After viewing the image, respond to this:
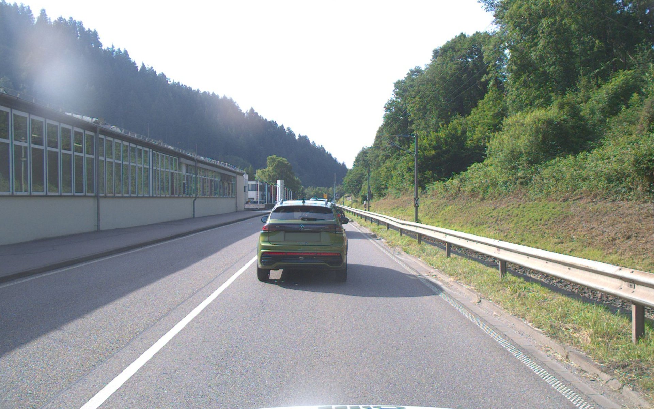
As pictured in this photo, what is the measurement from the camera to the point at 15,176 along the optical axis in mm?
16117

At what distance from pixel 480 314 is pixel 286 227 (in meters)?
3.61

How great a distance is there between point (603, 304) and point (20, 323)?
7.19m

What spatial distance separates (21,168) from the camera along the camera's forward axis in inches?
670

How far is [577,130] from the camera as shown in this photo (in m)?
43.7

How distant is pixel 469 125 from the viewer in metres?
75.8

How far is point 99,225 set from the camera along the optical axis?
22029 millimetres

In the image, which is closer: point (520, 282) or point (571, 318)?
point (571, 318)

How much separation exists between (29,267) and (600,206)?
23.8 metres

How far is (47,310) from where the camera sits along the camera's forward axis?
7616 mm

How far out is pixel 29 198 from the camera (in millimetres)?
16864

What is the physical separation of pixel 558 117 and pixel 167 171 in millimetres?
27856

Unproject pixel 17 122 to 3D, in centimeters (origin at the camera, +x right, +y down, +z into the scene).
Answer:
(-971, -230, 1695)

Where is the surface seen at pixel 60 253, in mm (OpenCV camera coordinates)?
(-7063, 1298, 14275)

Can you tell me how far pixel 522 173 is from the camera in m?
38.6

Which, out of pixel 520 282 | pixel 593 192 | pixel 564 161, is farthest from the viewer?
pixel 564 161

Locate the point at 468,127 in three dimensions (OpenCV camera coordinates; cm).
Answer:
(1898, -982, 7660)

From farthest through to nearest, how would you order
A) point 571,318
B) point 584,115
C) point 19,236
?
point 584,115
point 19,236
point 571,318

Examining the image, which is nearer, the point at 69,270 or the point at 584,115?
the point at 69,270

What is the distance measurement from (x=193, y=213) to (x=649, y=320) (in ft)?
117

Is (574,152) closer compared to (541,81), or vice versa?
(574,152)

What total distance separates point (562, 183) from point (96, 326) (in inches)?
1226

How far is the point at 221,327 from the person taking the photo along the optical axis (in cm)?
658
